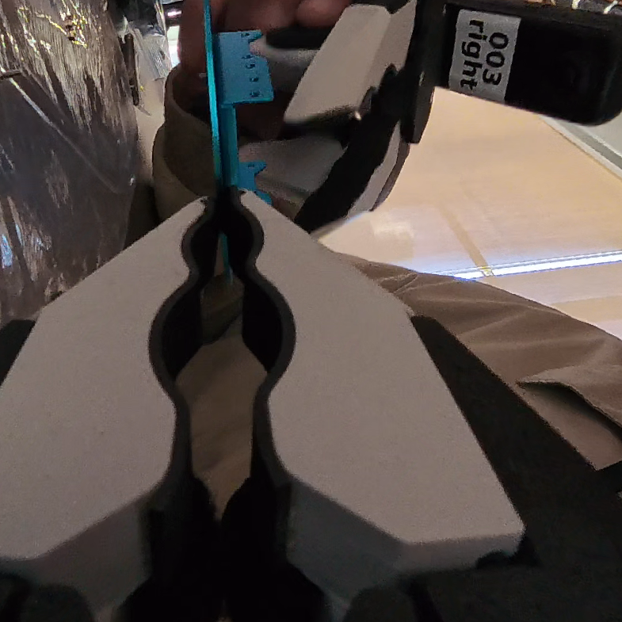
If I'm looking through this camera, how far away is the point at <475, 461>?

7.9 centimetres.

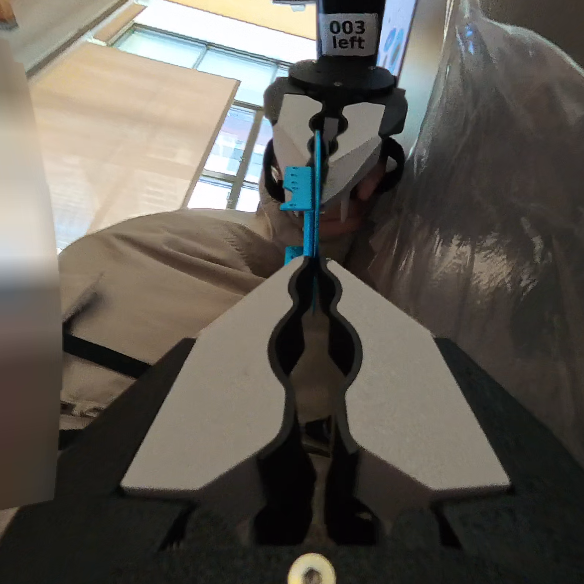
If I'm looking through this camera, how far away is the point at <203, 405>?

7.9 centimetres.

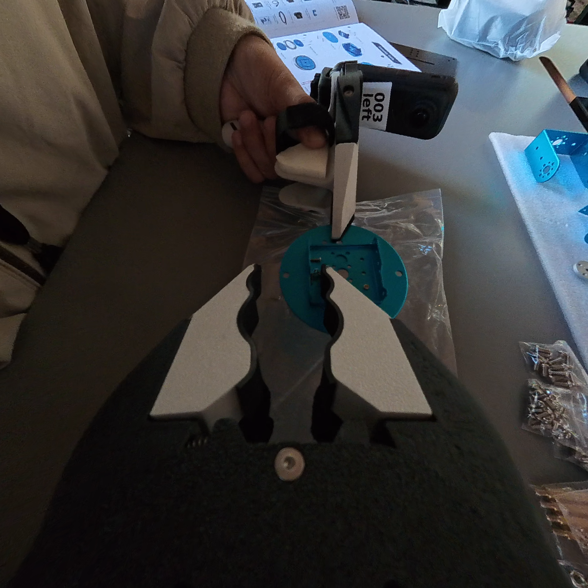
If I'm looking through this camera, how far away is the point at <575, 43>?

45.0 centimetres.

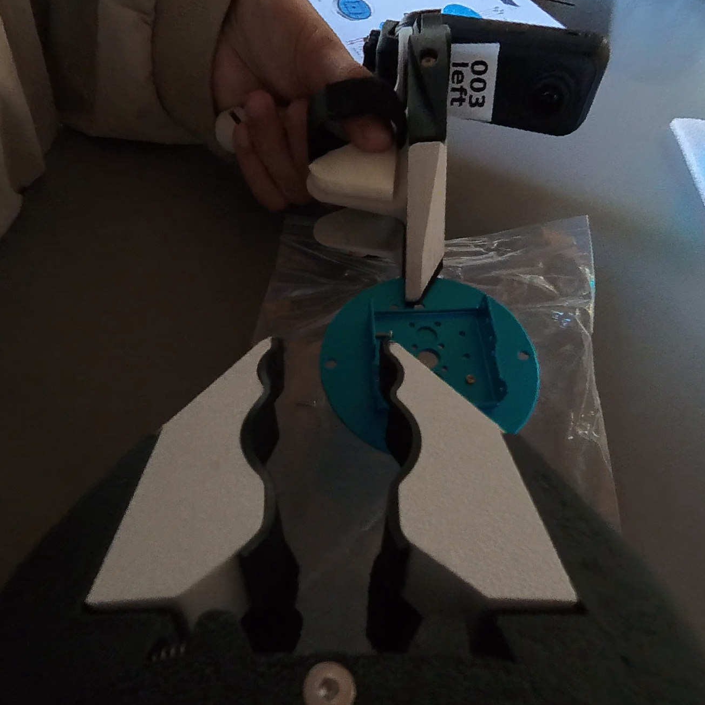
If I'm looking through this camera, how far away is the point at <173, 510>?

7.3 centimetres.

